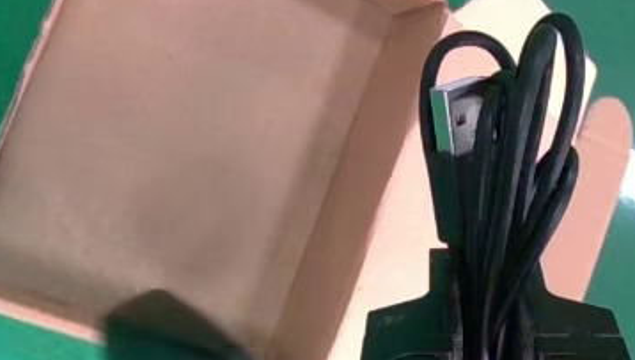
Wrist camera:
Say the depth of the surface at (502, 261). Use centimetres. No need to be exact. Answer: 14
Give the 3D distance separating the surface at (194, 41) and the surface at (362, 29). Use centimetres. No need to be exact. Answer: 10
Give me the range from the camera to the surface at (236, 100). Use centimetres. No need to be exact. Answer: 44
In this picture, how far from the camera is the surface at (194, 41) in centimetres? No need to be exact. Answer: 43
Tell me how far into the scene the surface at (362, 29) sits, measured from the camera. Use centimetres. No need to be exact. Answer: 47
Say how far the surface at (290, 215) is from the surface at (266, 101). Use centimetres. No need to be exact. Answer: 6
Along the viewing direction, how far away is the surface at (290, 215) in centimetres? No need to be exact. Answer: 45
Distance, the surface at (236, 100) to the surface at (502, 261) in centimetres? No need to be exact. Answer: 32
